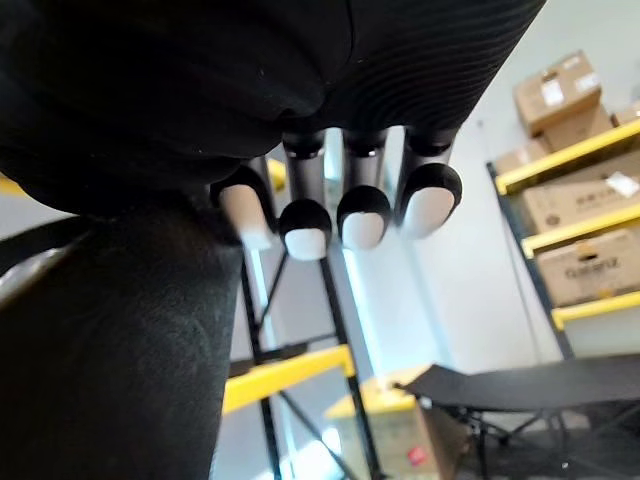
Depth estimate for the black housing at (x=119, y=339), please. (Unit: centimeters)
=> 8.4cm
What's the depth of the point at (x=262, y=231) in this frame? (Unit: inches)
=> 4.3in
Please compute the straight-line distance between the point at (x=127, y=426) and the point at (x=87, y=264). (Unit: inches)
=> 1.8in
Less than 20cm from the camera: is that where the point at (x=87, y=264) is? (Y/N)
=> Y
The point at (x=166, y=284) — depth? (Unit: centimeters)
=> 10.0cm
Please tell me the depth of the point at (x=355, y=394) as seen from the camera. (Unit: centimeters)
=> 102.0cm
